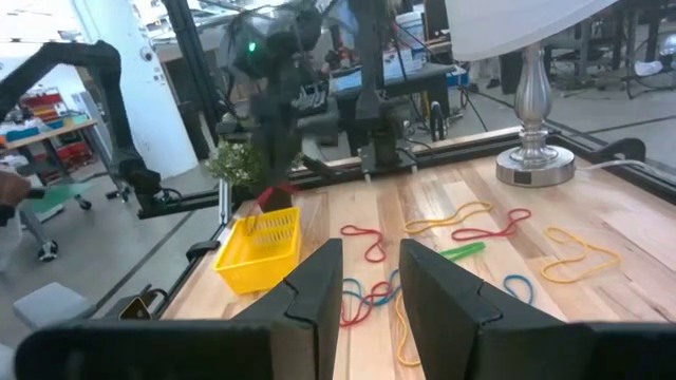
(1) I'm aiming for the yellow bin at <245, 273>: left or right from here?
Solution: left
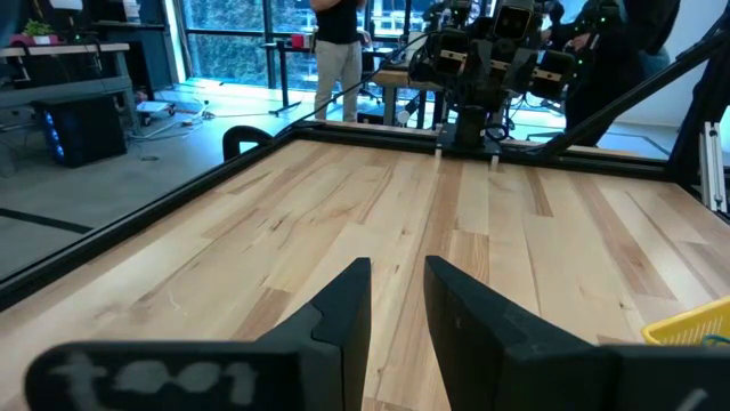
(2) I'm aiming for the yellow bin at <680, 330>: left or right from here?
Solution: right
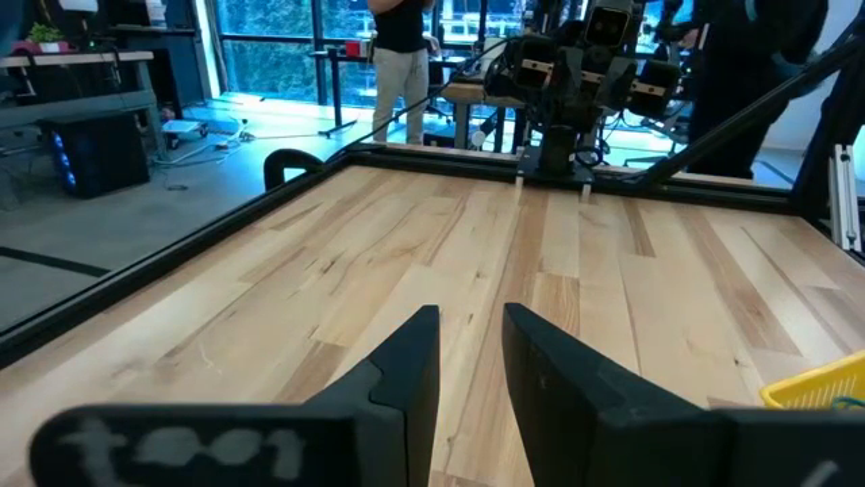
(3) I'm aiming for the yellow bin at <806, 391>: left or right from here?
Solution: right
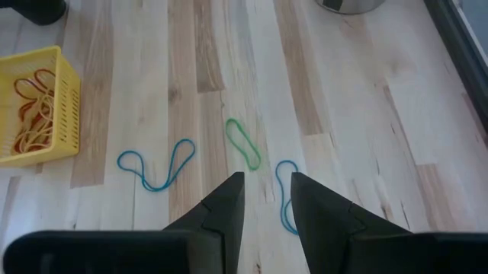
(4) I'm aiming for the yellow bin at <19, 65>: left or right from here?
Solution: left
